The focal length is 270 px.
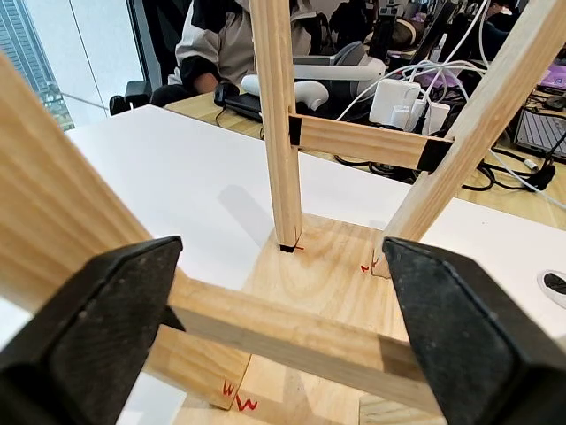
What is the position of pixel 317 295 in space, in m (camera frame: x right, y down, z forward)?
(0.032, 0.060, 0.242)

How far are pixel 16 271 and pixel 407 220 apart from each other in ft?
0.765

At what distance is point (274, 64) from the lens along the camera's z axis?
190 mm

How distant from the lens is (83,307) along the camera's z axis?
5.5cm

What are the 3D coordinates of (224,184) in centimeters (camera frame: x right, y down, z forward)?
(-8.5, -6.4, 38.8)

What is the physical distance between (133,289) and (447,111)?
0.563 meters

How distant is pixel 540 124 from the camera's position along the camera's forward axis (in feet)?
2.067

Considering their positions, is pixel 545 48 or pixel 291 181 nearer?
pixel 545 48

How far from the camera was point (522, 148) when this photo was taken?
552 mm

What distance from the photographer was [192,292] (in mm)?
102

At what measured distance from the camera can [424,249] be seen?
8.0cm

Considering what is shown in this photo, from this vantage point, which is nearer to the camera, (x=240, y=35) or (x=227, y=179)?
(x=227, y=179)

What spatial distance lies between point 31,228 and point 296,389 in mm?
170

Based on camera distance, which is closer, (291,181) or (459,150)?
(459,150)

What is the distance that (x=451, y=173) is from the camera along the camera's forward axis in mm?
190

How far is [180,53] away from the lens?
94.5 cm

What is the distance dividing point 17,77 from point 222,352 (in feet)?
0.506

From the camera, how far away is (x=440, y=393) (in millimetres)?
66

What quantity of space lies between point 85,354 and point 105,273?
0.70 inches

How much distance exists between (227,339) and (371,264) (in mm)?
202

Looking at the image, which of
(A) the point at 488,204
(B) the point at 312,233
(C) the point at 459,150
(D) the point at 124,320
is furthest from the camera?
(A) the point at 488,204

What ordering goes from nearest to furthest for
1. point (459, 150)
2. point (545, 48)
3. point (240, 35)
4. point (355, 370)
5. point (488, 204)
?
1. point (355, 370)
2. point (545, 48)
3. point (459, 150)
4. point (488, 204)
5. point (240, 35)

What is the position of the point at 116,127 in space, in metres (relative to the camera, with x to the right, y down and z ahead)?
(-0.321, -0.196, 0.519)
